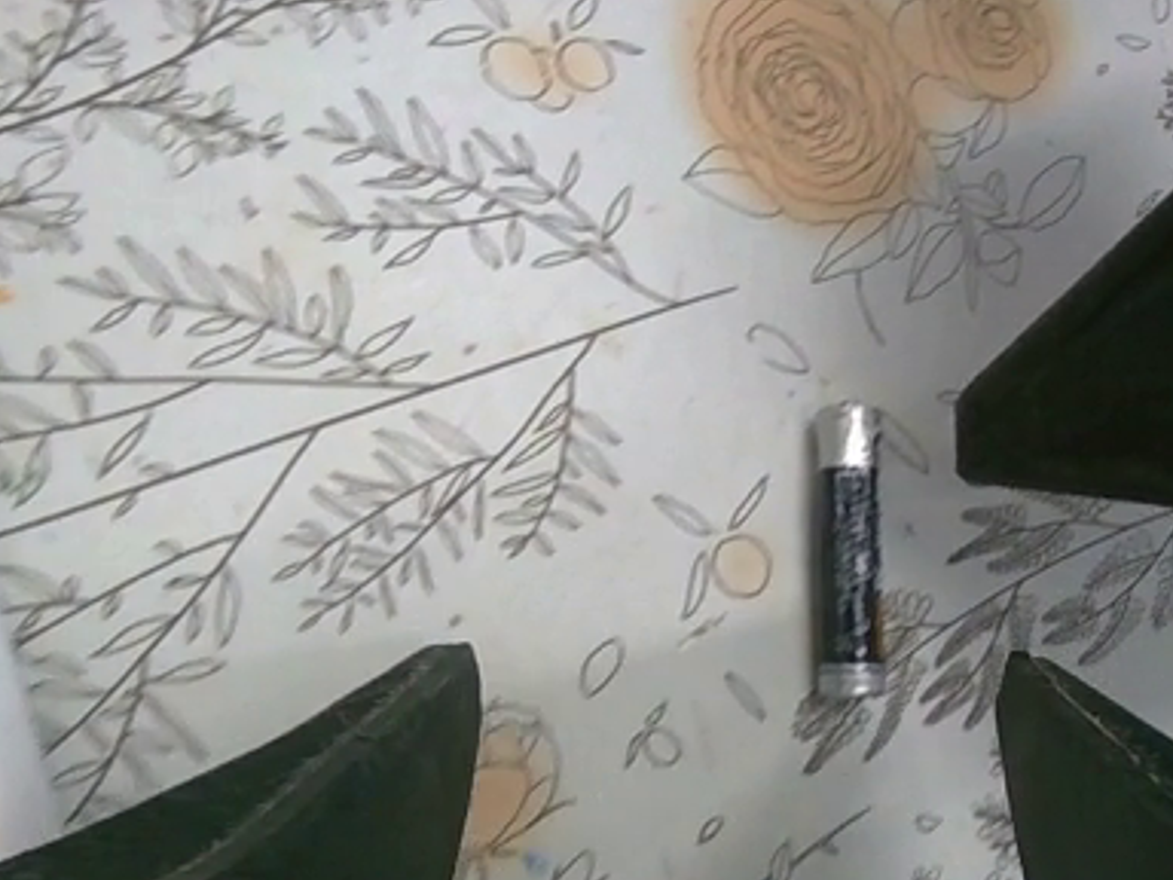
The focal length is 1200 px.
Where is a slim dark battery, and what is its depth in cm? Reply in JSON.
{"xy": [850, 667], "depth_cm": 17.4}
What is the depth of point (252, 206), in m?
0.149
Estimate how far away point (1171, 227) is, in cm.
13.4
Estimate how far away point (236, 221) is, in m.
0.148
